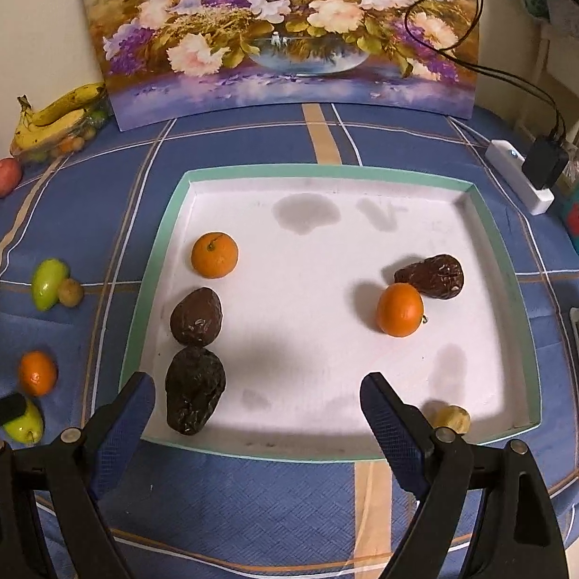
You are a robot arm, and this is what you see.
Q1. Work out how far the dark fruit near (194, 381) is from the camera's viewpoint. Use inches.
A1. 6.3 inches.

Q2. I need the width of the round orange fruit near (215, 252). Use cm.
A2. 3.4 centimetres.

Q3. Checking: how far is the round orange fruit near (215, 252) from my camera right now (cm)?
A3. 20.2 centimetres.

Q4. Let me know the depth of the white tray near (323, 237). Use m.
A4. 0.230 metres.

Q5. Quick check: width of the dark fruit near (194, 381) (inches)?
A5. 1.3 inches.

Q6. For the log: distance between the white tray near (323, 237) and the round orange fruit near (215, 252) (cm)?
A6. 9.0 centimetres.

